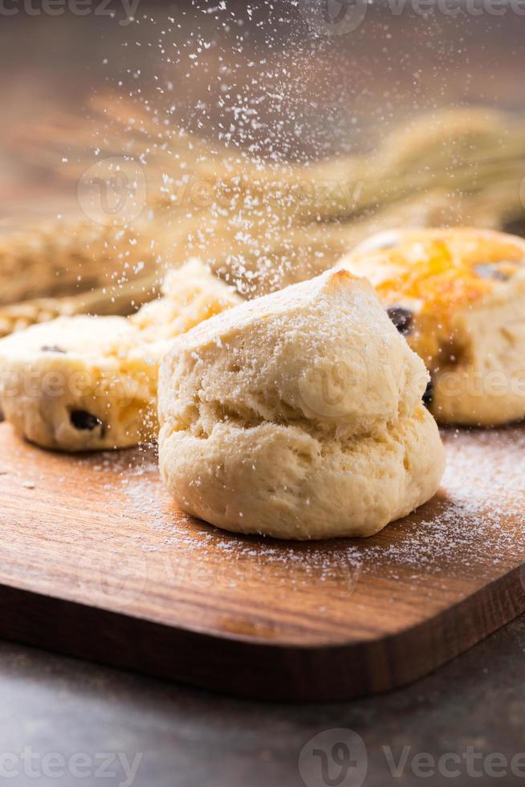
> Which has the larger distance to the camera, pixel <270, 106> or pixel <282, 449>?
That's pixel <270, 106>.
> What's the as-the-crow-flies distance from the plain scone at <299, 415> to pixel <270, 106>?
Roughly 0.104 m in a straight line.
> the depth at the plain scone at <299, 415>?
Its depth is about 0.294 m.
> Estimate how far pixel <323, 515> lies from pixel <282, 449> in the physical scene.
Roughly 0.018 m in a straight line.
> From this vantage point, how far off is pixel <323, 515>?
Pixel <323, 515> sits about 0.290 m away.
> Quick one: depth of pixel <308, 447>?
0.292 m from the camera.
